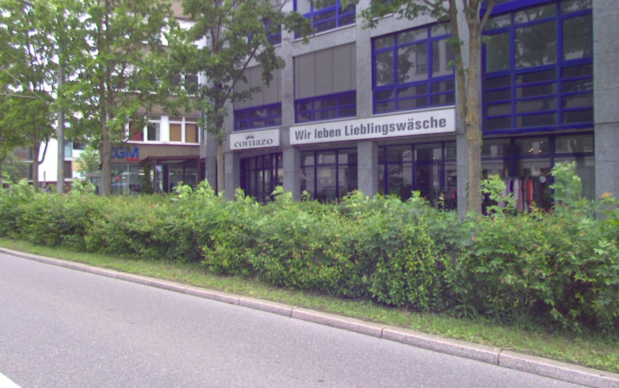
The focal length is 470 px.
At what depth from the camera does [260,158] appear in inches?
1004

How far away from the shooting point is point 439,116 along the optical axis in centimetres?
1529

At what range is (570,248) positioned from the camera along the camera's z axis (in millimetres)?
4469

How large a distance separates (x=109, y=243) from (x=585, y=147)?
14659 millimetres

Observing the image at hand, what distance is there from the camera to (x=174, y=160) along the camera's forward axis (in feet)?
87.6

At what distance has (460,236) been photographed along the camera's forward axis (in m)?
5.46

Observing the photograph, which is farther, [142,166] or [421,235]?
[142,166]

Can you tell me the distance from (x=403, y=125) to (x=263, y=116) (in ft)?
23.8

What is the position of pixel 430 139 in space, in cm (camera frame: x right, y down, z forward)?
(445, -196, 1749)

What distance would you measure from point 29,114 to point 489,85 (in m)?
23.5

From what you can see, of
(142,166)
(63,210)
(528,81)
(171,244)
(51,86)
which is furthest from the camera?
(142,166)

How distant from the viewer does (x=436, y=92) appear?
51.3 ft

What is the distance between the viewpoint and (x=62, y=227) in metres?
10.7

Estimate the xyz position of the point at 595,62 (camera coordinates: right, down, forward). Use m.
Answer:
(7.81, -3.50, 13.09)

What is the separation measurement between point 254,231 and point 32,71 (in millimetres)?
23151

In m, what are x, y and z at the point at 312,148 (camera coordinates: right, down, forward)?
(0.09, -1.96, 20.76)

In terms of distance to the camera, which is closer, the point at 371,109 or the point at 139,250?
the point at 139,250

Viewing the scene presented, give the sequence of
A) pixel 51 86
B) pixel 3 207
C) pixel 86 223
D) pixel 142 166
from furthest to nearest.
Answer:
pixel 142 166
pixel 51 86
pixel 3 207
pixel 86 223

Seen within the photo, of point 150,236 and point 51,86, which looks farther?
point 51,86

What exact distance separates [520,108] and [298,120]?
8501 millimetres

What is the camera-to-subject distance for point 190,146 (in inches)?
1275

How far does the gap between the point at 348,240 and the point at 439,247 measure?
3.74ft

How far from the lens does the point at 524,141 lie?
1682 centimetres
